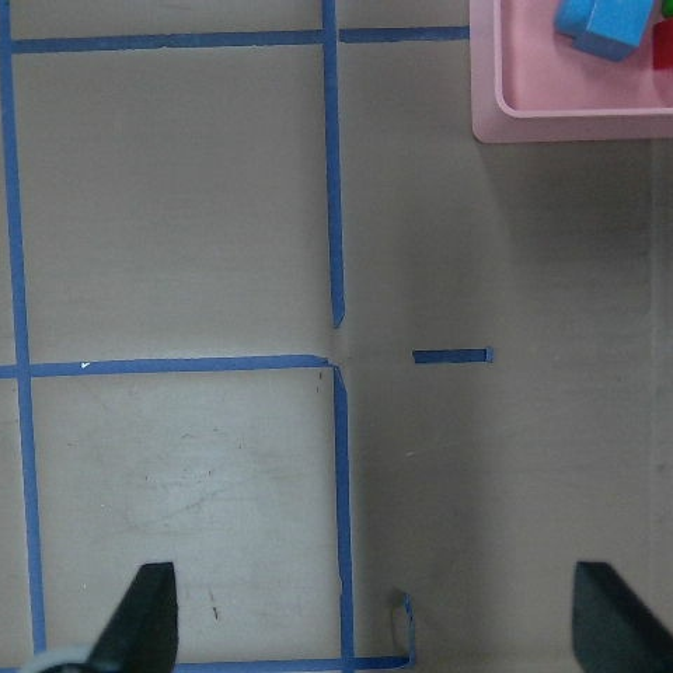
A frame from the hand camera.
Vertical misalignment, gripper frame, to the blue block at (x=616, y=24): how much and which way? Answer in millimetres. Format: JSON Positive means up. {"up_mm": 239}
Looking down the gripper's axis, how far ahead of the tips is the blue block at (x=616, y=24)? Answer in millimetres. Format: JSON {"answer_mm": 314}
Does reaching the blue block at (x=616, y=24) mean moving the hand left or right? Format: JSON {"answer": "right"}
